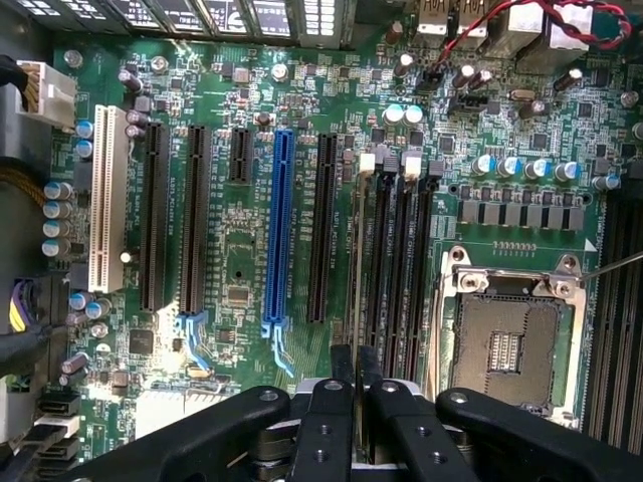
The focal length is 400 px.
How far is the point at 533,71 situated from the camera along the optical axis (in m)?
0.187

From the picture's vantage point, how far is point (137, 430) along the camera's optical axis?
0.195 m

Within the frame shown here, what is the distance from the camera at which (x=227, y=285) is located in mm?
195

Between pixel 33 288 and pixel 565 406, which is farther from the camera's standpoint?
pixel 565 406

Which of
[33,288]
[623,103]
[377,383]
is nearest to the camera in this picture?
[377,383]

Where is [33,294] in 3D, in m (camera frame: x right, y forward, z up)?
(-0.124, 0.169, -0.021)

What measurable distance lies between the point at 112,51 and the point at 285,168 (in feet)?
0.333

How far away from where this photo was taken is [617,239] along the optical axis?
0.192 meters

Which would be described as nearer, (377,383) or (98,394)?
(377,383)

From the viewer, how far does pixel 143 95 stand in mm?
188

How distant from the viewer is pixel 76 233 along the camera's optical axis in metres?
0.191

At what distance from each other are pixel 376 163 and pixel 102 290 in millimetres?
139

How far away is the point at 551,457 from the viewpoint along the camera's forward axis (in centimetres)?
8.0

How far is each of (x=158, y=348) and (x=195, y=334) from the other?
26mm

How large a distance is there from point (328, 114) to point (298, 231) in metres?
0.058

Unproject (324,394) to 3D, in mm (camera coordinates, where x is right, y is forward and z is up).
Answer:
(1, 108, -41)

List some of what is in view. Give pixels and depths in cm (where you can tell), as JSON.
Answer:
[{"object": "square silver processor socket", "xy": [512, 340], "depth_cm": 19.6}, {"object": "ram", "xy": [358, 261]}]

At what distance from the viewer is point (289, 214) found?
7.47 inches
